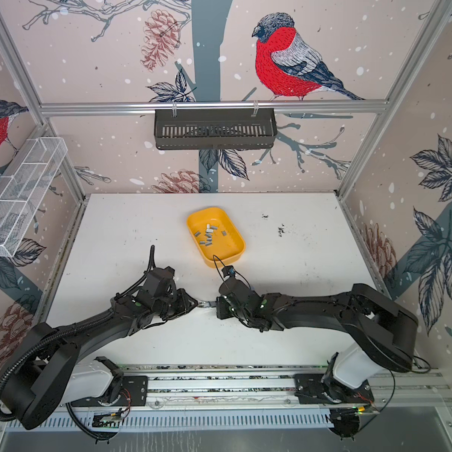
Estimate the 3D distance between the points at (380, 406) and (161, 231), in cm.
86.2
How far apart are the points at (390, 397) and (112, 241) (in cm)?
98.9
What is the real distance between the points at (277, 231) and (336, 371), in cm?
56.0
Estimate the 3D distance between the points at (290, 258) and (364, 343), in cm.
57.2
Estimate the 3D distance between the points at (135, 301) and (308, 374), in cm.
52.7
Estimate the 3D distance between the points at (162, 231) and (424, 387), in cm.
94.6
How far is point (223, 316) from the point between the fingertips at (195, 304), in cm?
10.6
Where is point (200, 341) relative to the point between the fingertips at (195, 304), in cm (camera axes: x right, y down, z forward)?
1.6, 11.0, -1.5
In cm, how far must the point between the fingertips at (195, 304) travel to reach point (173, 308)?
12.1
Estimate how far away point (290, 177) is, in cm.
122.1
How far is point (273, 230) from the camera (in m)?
1.106
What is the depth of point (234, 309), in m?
0.710
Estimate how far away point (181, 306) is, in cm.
75.9
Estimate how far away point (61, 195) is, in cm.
114.2
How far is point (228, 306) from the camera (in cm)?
78.2
